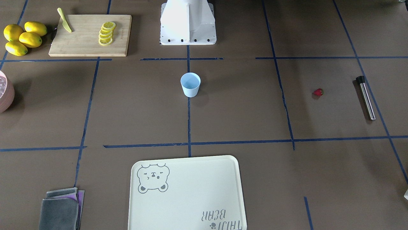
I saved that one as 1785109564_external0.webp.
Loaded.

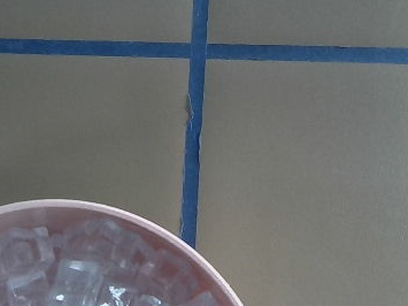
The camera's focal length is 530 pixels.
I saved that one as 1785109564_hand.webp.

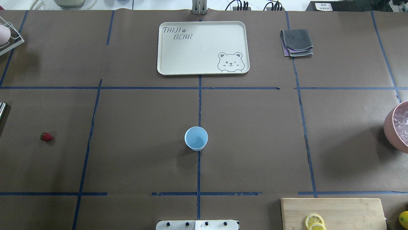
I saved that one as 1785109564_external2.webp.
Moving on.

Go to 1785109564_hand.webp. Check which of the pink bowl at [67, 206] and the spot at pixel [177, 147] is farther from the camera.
spot at pixel [177, 147]
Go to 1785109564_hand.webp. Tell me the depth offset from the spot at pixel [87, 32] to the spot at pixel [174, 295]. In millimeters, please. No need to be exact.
-64
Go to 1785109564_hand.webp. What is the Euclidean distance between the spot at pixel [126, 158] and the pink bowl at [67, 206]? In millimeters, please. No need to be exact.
102
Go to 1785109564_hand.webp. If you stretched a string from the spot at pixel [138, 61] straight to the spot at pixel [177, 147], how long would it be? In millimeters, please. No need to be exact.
61
